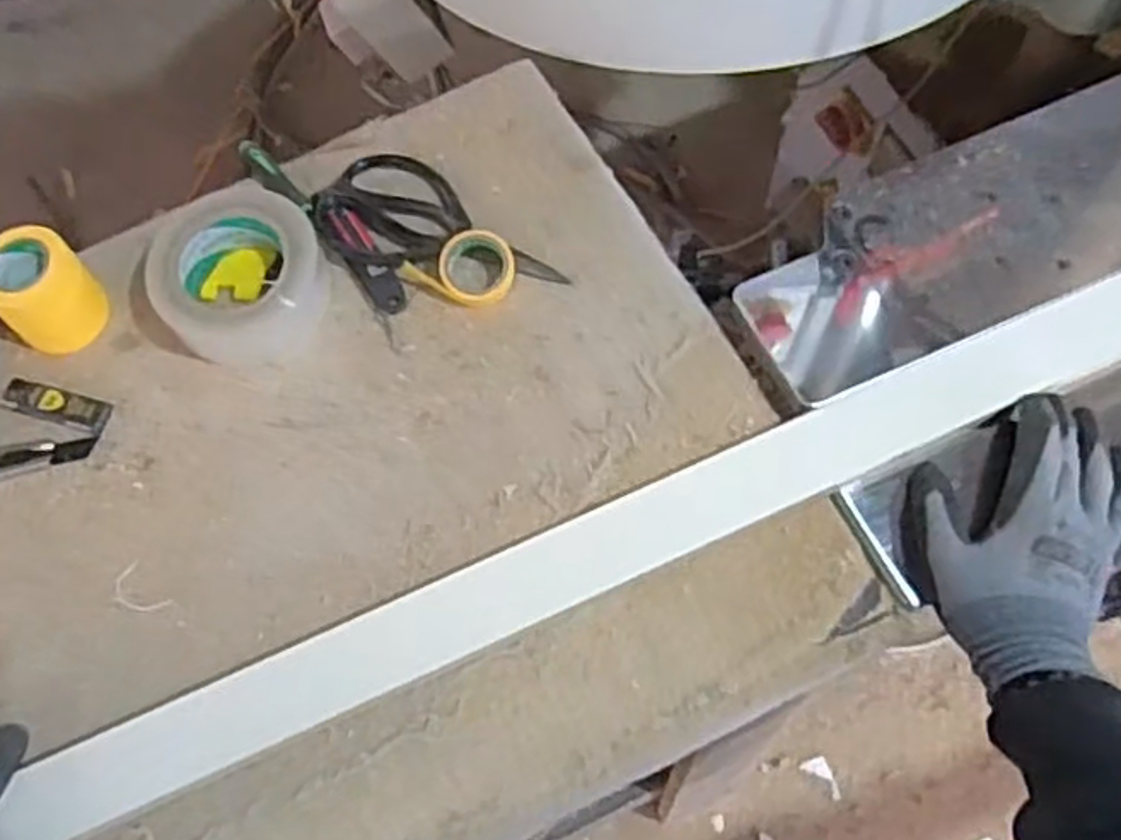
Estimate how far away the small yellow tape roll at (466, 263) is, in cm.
71.1
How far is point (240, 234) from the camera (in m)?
0.687
